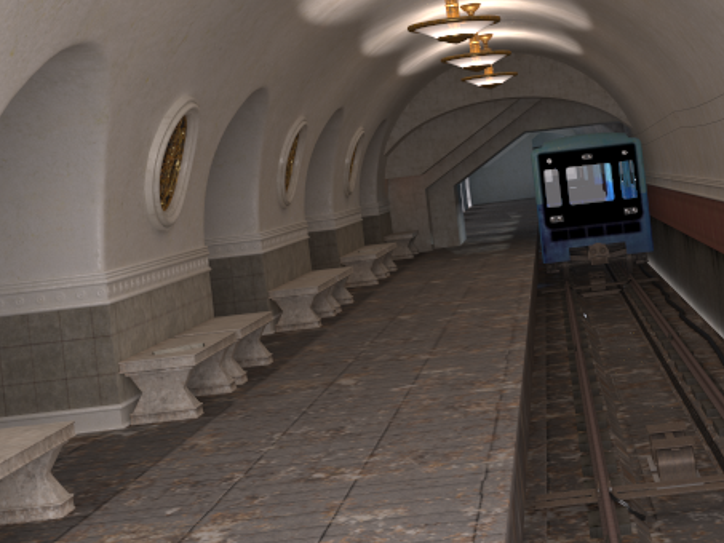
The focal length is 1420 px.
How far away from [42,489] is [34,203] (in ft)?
11.5

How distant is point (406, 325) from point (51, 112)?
6.50 meters

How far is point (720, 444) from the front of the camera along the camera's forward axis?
41.7 ft

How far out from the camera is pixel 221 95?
554 inches

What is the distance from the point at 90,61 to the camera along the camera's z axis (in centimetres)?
1031

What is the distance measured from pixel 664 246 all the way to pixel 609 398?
482 inches

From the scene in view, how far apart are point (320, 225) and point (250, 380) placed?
10132 mm

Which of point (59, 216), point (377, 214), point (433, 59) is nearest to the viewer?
point (59, 216)

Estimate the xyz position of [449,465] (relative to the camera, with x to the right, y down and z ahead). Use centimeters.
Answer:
(52, 112, 836)

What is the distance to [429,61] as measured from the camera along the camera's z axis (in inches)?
1017

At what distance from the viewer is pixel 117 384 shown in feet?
37.5

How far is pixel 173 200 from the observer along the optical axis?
13.2m

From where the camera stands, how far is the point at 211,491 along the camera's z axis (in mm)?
8574

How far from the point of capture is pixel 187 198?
13.9 meters

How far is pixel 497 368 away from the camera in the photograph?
1204 centimetres

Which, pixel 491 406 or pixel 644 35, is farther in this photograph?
pixel 644 35

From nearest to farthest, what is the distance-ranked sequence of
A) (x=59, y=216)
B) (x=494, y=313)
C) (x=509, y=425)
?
(x=509, y=425) → (x=59, y=216) → (x=494, y=313)

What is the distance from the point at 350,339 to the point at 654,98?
25.8 ft

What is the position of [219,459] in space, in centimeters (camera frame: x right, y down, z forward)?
(-92, 122, 957)

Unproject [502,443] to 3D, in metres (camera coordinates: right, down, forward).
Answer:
(0.87, 1.05, 8.81)

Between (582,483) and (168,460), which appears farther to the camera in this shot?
(582,483)

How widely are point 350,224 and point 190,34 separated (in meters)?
13.2

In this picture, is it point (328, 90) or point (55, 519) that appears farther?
point (328, 90)
